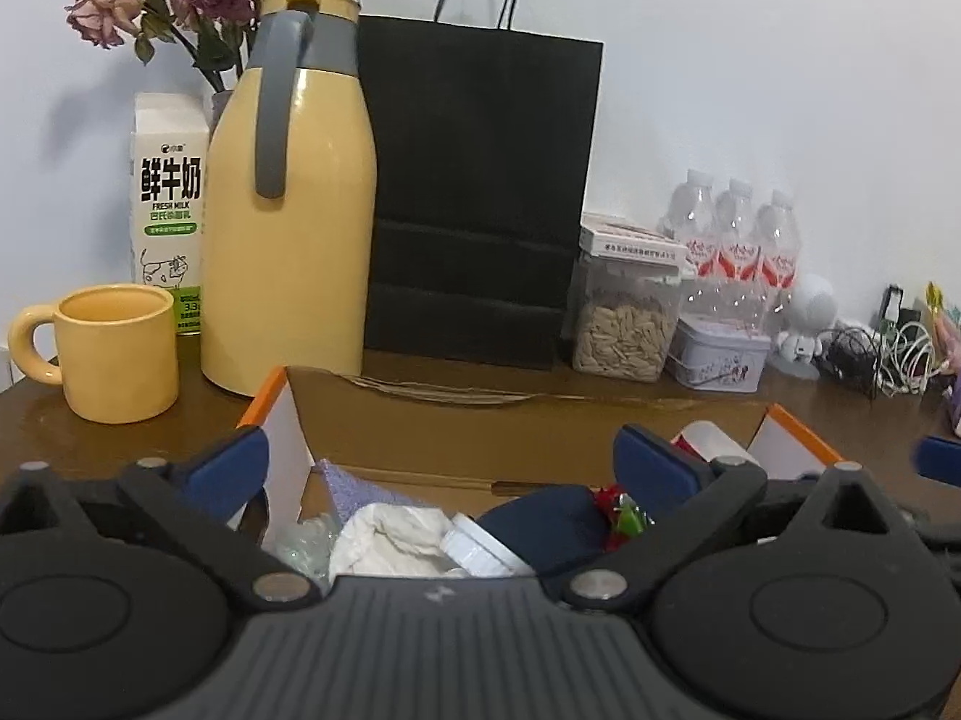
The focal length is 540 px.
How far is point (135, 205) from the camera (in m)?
0.438
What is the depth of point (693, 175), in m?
0.581
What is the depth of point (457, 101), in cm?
49.5
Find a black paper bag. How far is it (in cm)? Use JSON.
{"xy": [483, 120], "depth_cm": 49.7}
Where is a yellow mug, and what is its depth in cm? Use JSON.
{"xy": [117, 369], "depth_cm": 32.1}
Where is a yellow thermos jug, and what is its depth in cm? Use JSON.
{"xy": [290, 192], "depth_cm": 36.1}
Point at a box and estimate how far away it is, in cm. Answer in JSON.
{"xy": [169, 143], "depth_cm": 44.0}
